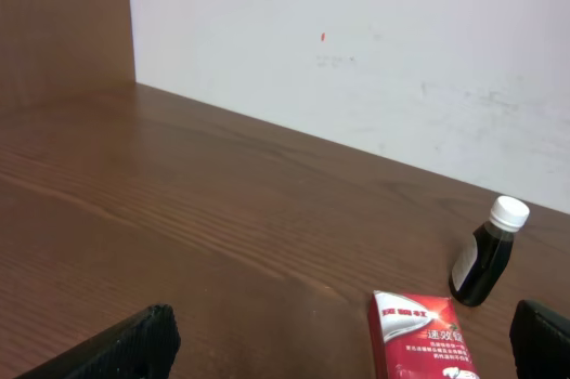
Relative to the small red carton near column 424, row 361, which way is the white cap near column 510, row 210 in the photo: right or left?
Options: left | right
right
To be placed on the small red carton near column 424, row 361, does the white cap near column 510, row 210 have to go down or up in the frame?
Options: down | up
down
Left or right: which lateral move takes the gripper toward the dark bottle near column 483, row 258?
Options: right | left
right
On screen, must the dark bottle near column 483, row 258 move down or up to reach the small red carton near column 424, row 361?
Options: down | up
down
